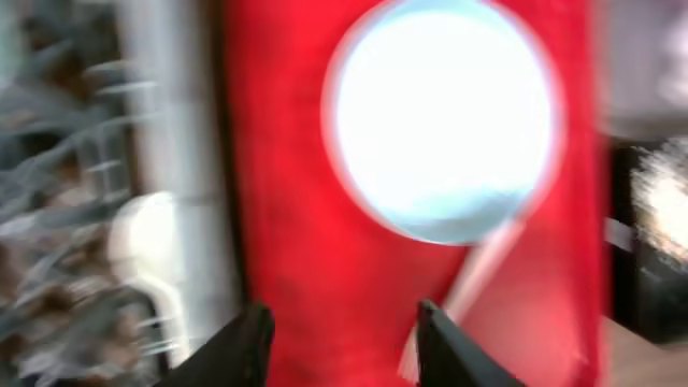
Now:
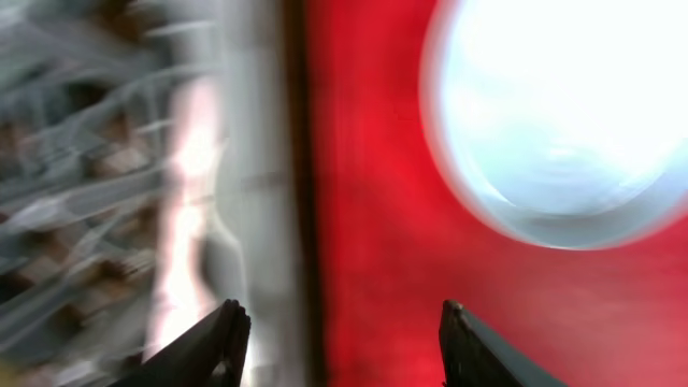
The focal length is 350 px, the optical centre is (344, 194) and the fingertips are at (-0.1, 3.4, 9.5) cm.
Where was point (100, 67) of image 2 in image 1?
[56, 119]
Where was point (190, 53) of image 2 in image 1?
[137, 106]
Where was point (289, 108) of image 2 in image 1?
[221, 147]
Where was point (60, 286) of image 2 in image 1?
[7, 316]
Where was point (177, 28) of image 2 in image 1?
[127, 87]
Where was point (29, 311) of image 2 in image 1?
out of view
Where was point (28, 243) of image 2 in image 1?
out of view
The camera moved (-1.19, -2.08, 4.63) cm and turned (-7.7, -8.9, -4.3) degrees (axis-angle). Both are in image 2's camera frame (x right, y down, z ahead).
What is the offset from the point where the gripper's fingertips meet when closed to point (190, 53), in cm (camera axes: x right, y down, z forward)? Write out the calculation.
In image 1: (137, 106)
Lens distortion: small, but the point shifts too little to triangulate reliably
Depth ≈ 17.0 cm
Right of the camera = (x − centre x) × depth / focal length = (190 − 344) × 17.0 / 350 = -7.5 cm
Down from the camera = (y − centre y) × depth / focal length = (53 − 194) × 17.0 / 350 = -6.8 cm
Offset = (right, down, depth) − fingertips = (-7.5, -6.8, 17.0) − (-0.1, 3.4, 9.5) = (-7.4, -10.2, 7.5) cm
Between the fingers? no
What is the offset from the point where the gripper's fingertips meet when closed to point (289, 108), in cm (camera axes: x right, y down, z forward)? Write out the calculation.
In image 1: (221, 147)
Lens distortion: small
With the camera's turn undone = (221, 147) rotated by (7.7, 8.9, 4.3) degrees = (282, 94)
Disparity in y = 94 − 108 = -14 px
Pixels from centre = 94 − 194 = -100 px
Depth = (focal length × move down − pixels from centre × move ahead) / disparity = (350 × (-2.08) − (-100) × 4.63) / (-14) = (-728 − (-463)) / (-14) = -265 / (-14) = 18.9 cm
Right of the camera = (x − centre x) × depth / focal length = (289 − 344) × 18.9 / 350 = -3.0 cm
Down from the camera = (y − centre y) × depth / focal length = (108 − 194) × 18.9 / 350 = -4.6 cm
Offset = (right, down, depth) − fingertips = (-3.0, -4.6, 18.9) − (-0.1, 3.4, 9.5) = (-2.9, -8.0, 9.4) cm
Between the fingers? no
